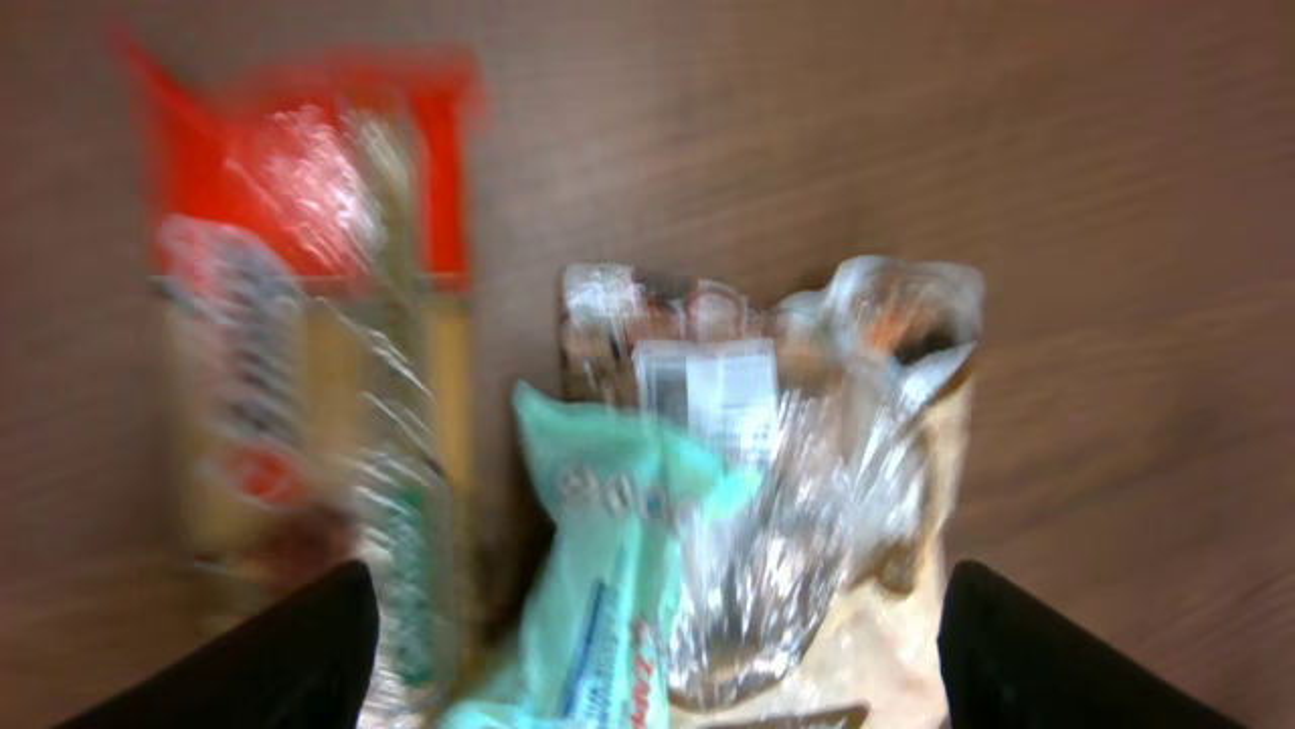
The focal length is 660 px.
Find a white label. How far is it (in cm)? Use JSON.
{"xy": [709, 383], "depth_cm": 23.7}
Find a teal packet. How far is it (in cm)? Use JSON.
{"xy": [636, 484], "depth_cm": 21.8}
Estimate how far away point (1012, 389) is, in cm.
30.3
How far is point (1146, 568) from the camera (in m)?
0.34
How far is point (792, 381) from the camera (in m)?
0.24
